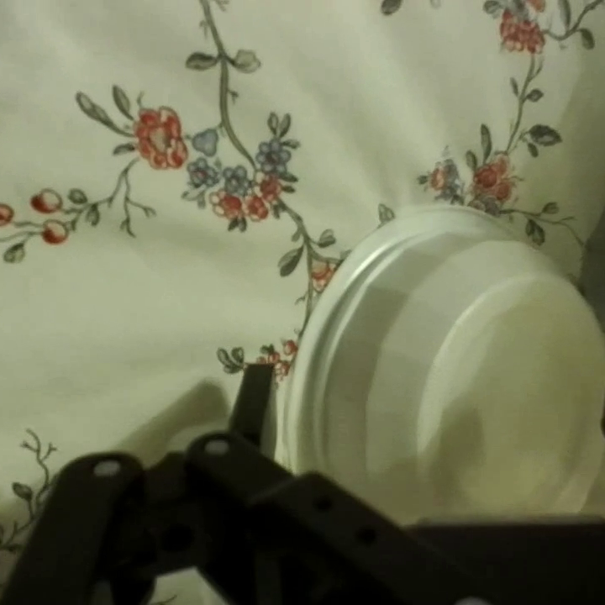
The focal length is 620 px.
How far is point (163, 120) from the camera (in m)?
0.157
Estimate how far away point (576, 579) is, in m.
0.085
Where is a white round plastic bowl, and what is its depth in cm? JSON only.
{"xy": [443, 400], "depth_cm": 16.2}
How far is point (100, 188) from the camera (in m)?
0.151
